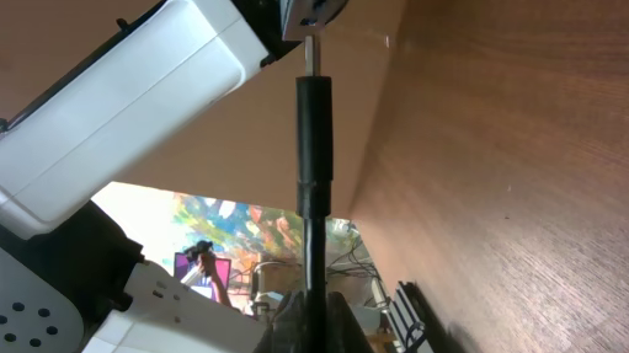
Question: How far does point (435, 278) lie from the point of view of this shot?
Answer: 0.509 m.

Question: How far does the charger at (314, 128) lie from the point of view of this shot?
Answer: 0.090 m.

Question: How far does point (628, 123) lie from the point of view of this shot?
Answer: 0.282 m.

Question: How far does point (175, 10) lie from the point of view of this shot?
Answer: 0.206 m.

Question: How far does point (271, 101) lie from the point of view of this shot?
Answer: 0.820 m.

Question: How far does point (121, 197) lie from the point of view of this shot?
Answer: 2.394 m.

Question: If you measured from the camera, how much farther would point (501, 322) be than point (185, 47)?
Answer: 0.168 m.

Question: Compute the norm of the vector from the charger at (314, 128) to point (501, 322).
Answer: 0.373 m.

